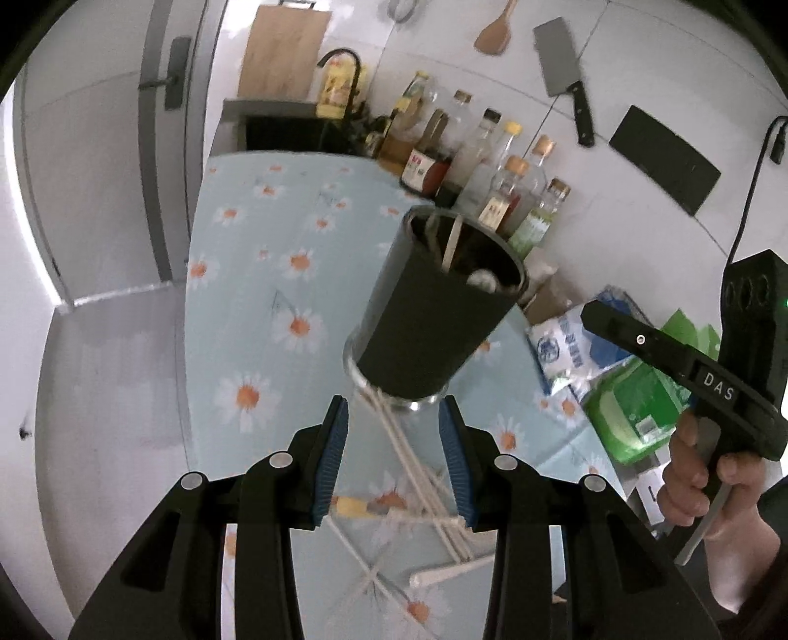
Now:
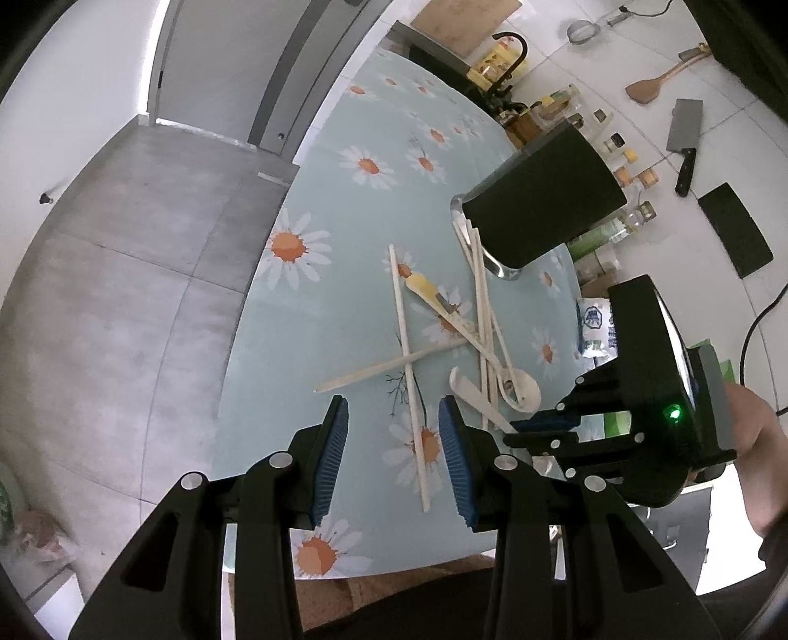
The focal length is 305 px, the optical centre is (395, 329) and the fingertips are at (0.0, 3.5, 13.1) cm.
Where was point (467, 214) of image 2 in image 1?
[360, 375]
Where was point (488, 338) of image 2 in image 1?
[433, 502]
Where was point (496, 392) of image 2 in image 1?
[465, 545]
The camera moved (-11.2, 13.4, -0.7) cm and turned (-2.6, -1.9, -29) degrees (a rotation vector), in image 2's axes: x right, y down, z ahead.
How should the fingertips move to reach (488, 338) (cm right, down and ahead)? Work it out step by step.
Same point in image 1: (433, 502)
Lens distortion: too large to triangulate
Depth by eye: about 25.8 cm
Right of the camera: about 8.1 cm
Down from the camera: about 0.8 cm
Offset = (right, down, depth) - fingertips = (8.1, 0.8, 25.8) - (0.0, 3.5, 13.1) = (8.1, -2.7, 12.7) cm
Between the fingers? no
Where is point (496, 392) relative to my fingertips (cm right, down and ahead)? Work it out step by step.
Same point in image 1: (465, 545)
Lens distortion: too large to triangulate
Depth by eye: about 23.8 cm
Right of the camera: about 8.3 cm
Down from the camera: about 5.2 cm
Offset = (right, down, depth) - fingertips = (8.3, 5.2, 23.8) - (0.0, 3.5, 13.1) = (8.3, 1.7, 10.7) cm
Between the fingers? no
